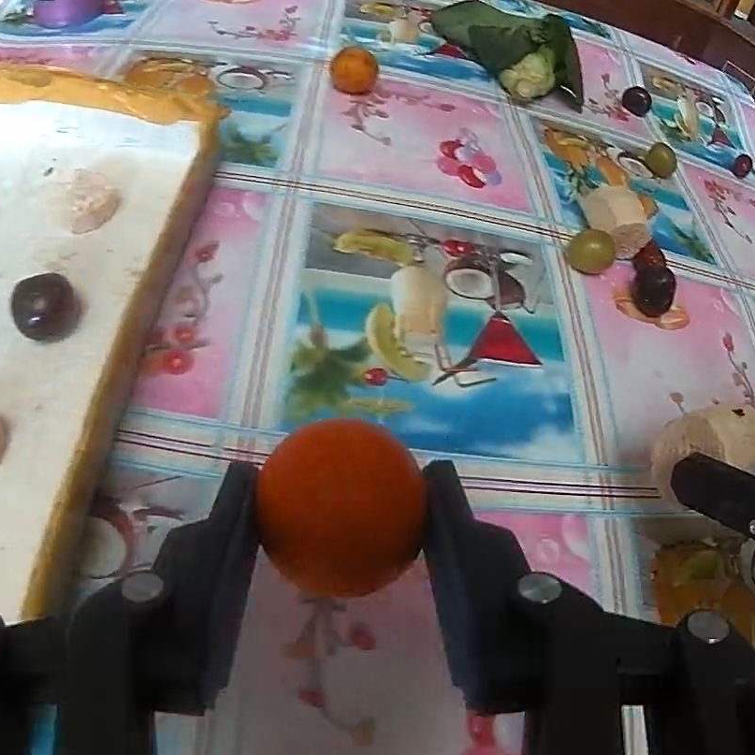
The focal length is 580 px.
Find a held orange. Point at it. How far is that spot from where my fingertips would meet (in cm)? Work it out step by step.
Where the fingertips would meet: at (336, 479), depth ~ 13.1 cm
Held orange: at (341, 506), depth ~ 9.7 cm
Ahead = object depth - fingertip depth = 9.7 - 13.1 = -3.4 cm
Right of the fingertips ~ 0.1 cm
Down from the fingertips ~ -0.4 cm
Total distance = sqrt(ahead**2 + right**2 + down**2) = sqrt((-3.4)**2 + 0.1**2 + (-0.4)**2) = 3.4 cm
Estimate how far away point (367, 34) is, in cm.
42.3
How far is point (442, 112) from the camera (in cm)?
35.9
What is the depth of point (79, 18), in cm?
37.6
